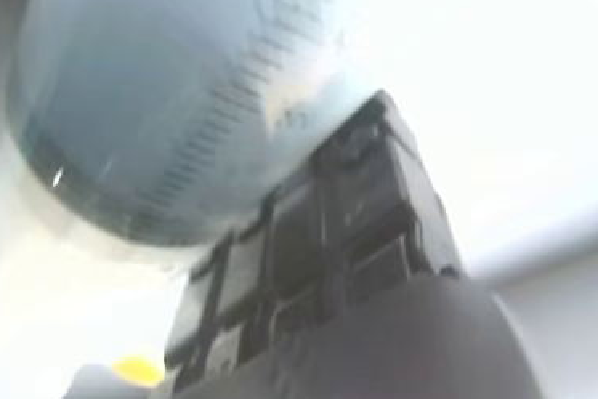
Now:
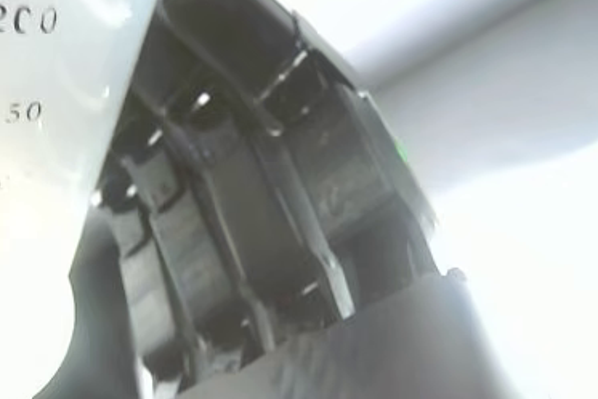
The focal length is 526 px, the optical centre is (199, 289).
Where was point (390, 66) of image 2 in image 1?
[513, 280]
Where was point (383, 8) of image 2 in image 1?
[510, 239]
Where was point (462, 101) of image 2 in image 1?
[597, 321]
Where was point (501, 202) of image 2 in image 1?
out of view
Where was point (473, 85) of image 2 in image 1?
out of view
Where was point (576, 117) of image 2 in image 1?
out of view
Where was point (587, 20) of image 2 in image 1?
out of view
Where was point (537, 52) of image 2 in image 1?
out of view
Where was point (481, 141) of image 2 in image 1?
out of view
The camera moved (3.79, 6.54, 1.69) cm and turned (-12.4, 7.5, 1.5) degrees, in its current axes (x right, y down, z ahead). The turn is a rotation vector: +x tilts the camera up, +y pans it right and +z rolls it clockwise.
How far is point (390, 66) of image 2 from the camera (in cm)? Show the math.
In image 1: (513, 280)
Lens distortion: small
Corrected for the turn = (513, 280) rotated by (12.4, -7.5, -1.5) degrees = (431, 161)
Shift in y = 161 − 66 = 95 px
Pixels from centre = 161 − 289 = -128 px
Depth = (focal length × move down − pixels from centre × move ahead) / shift = (526 × 6.54 − (-128) × 1.69) / 95 = (3440.04 − (-216.32)) / 95 = 3656.36 / 95 = 38.5 cm
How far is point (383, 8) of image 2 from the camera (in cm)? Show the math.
In image 1: (510, 239)
Lens distortion: small
Corrected for the turn = (510, 239) rotated by (12.4, -7.5, -1.5) degrees = (432, 120)
Shift in y = 120 − 8 = 112 px
Pixels from centre = 120 − 289 = -169 px
Depth = (focal length × move down − pixels from centre × move ahead) / shift = (526 × 6.54 − (-169) × 1.69) / 112 = (3440.04 − (-285.61)) / 112 = 3725.65 / 112 = 33.3 cm
